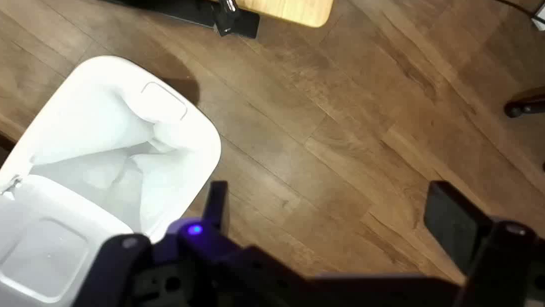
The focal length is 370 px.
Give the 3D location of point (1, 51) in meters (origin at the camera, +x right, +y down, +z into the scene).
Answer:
(-0.833, -0.314, 1.111)

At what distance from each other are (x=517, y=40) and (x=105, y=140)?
62.26 inches

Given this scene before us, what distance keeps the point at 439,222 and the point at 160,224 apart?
665mm

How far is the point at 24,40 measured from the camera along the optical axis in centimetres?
111.8

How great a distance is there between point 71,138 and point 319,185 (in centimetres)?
92.0

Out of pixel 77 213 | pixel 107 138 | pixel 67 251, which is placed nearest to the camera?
pixel 67 251

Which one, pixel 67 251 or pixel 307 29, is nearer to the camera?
pixel 67 251

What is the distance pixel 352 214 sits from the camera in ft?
4.949

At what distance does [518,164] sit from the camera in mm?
1648

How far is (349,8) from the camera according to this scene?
1.326m

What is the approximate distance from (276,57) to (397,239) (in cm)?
92.5

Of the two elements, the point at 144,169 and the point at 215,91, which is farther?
the point at 215,91

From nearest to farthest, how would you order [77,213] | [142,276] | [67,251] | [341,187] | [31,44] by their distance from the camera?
[142,276], [67,251], [77,213], [31,44], [341,187]

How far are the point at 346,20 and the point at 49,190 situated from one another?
3.571 feet

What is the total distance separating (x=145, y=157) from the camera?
107.9 cm

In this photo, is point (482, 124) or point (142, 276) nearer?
point (142, 276)

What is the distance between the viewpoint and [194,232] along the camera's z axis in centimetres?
11.2

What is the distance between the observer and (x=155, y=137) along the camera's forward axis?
1.136m

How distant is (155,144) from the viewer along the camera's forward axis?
1.141m

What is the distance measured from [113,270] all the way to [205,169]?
2.068 feet

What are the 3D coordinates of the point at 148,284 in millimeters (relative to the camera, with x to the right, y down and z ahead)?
(-35, 37, 103)

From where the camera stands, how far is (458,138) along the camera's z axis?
5.078 feet

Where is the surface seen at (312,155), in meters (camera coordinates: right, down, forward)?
(0.153, 0.006, 1.413)
